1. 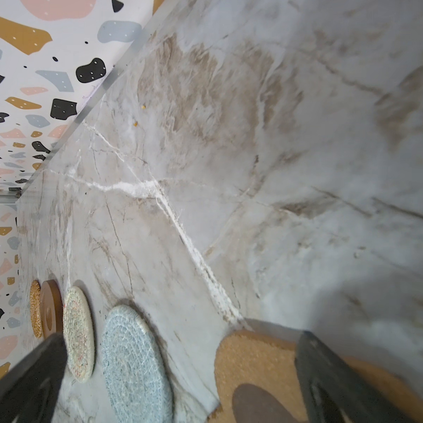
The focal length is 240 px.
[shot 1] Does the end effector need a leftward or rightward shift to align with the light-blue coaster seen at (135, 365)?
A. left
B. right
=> A.
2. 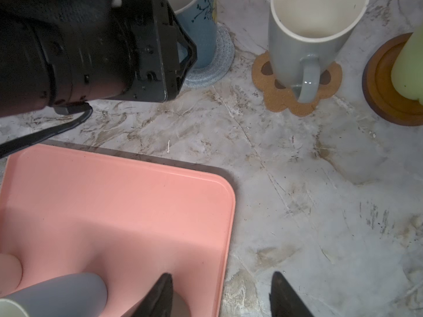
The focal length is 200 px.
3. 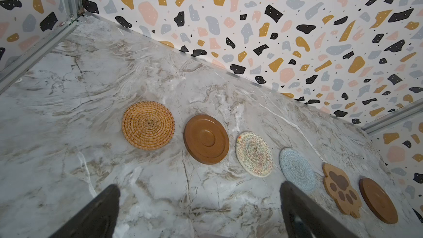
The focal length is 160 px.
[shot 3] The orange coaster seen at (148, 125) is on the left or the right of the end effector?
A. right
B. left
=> B.
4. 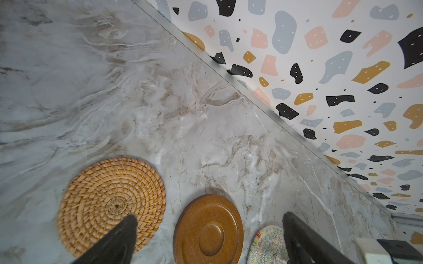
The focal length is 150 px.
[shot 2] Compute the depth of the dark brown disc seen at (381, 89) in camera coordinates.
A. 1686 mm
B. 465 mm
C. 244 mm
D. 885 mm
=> C.
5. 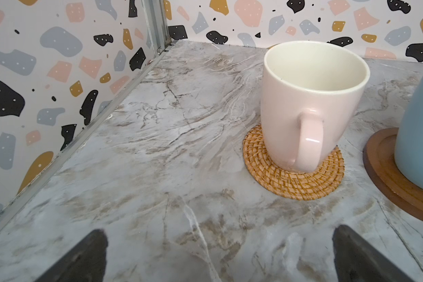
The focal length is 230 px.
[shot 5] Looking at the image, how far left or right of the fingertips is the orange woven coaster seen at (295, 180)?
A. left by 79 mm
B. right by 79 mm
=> B.
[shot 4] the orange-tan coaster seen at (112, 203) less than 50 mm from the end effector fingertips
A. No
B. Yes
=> A.
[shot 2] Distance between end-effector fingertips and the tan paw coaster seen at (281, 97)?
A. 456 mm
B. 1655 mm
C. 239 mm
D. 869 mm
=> C.
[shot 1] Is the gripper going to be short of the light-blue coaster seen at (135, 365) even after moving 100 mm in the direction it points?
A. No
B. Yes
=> A.
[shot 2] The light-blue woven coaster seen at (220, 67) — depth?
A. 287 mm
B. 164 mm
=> A.
